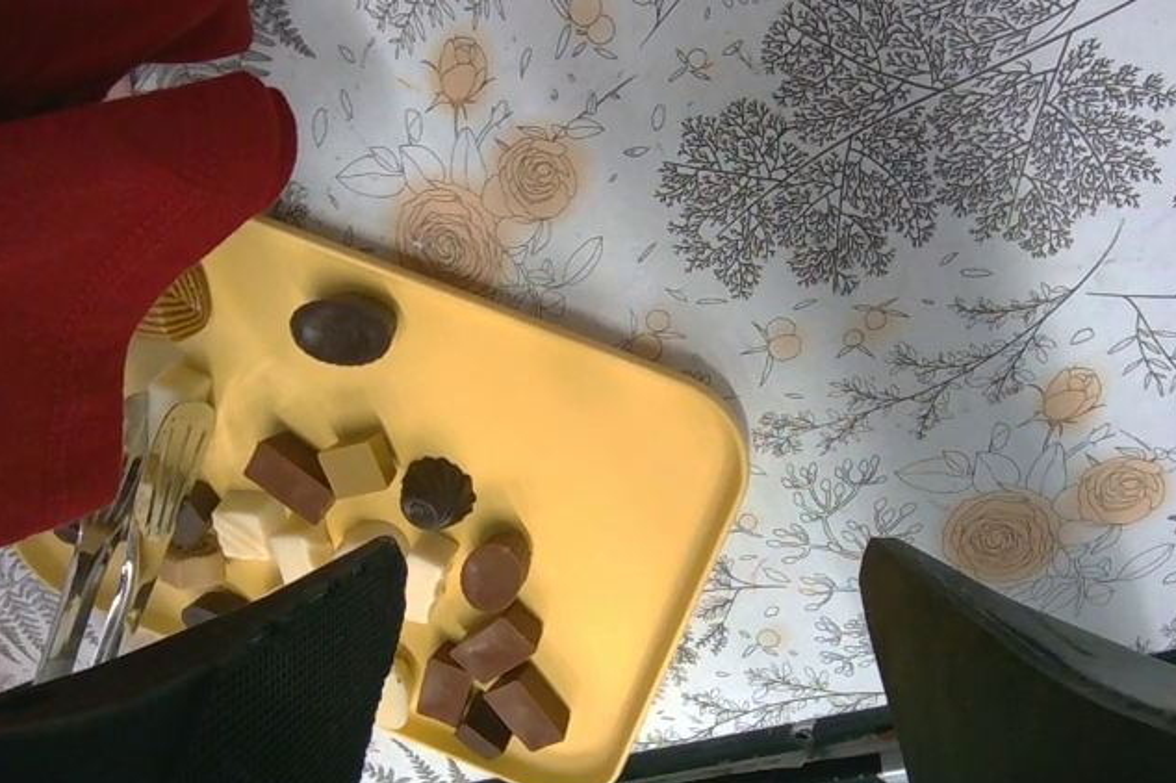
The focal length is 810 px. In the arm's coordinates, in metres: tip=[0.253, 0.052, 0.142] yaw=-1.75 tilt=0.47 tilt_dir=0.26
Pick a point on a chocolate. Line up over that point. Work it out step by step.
Chocolate: pixel (438, 487)
Going straight down, the gripper lands at: (728, 333)
Gap right in the image: about -0.107 m
Gap up in the image: about -0.063 m
Image right, in the arm's axes = (cos(yaw), sin(yaw)) = (cos(-1.75), sin(-1.75)) = (-0.178, -0.984)
Image up, in the arm's axes = (-sin(yaw), cos(yaw)) = (0.984, -0.178)
Move = gap right * image right + gap up * image up = -0.107 * (-0.178, -0.984) + (-0.063) * (0.984, -0.178) = (-0.043, 0.117) m
Target = tip + move = (0.253, 0.052) + (-0.043, 0.117) = (0.210, 0.169) m
Distance to move = sqrt((-0.043)^2 + 0.117^2) = 0.125 m
Lined up before the move (within 0.02 m)? 0.125 >= 0.02, so no
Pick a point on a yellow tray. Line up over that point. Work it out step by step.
Yellow tray: pixel (596, 446)
Going straight down, the gripper lands at: (728, 333)
Gap right in the image: about -0.047 m
Gap up in the image: about -0.045 m
Image right, in the arm's axes = (cos(yaw), sin(yaw)) = (cos(-1.75), sin(-1.75)) = (-0.178, -0.984)
Image up, in the arm's axes = (-sin(yaw), cos(yaw)) = (0.984, -0.178)
Move = gap right * image right + gap up * image up = -0.047 * (-0.178, -0.984) + (-0.045) * (0.984, -0.178) = (-0.036, 0.054) m
Target = tip + move = (0.253, 0.052) + (-0.036, 0.054) = (0.217, 0.106) m
Distance to move = sqrt((-0.036)^2 + 0.054^2) = 0.065 m
Lined up before the move (within 0.02 m)? 0.065 >= 0.02, so no
